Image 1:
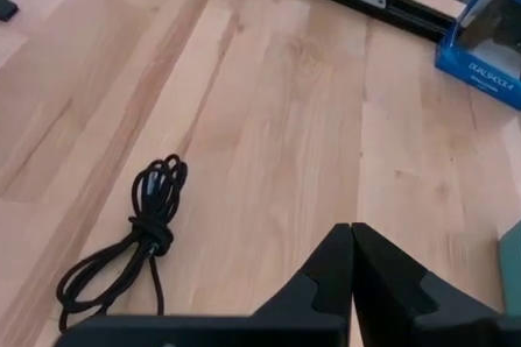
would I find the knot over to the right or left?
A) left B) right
A
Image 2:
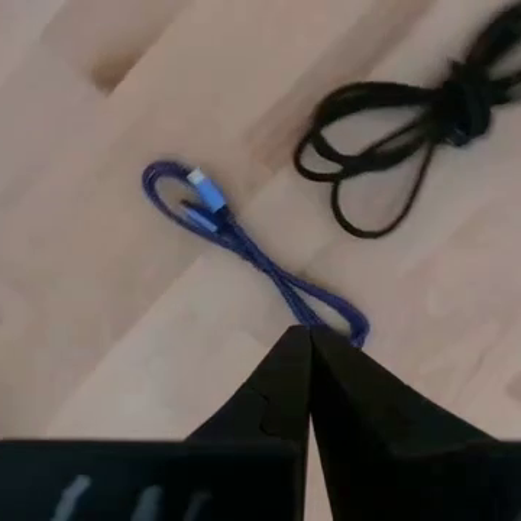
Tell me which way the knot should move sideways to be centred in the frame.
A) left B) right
A
